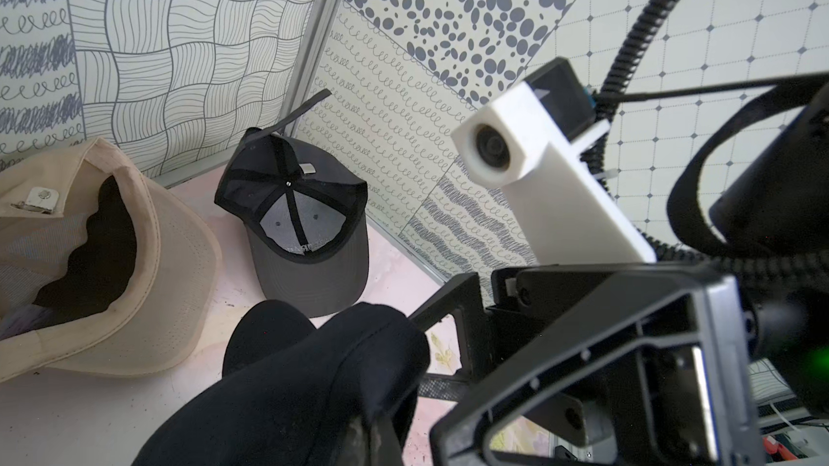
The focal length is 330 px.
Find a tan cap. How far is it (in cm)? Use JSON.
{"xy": [66, 268], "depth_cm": 35.4}
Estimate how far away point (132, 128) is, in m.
0.42
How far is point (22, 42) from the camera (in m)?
0.28
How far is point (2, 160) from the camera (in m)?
0.32
